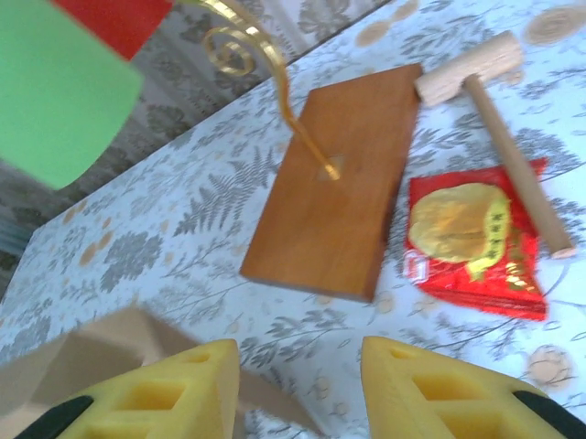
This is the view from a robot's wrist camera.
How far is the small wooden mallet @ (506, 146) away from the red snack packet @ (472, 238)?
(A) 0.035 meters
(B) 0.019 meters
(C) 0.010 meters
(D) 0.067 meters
(D) 0.067 meters

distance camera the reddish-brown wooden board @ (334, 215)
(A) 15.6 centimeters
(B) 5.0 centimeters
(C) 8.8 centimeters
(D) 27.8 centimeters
(D) 27.8 centimeters

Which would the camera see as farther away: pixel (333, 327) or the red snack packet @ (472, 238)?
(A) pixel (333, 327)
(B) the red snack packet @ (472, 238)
(A) pixel (333, 327)

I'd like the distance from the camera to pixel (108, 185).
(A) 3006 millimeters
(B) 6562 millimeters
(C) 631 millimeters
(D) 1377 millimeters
(C) 631 millimeters

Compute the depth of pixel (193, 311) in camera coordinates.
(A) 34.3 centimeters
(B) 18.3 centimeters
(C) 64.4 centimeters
(A) 34.3 centimeters

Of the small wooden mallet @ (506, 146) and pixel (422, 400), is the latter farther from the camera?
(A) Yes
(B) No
(B) No

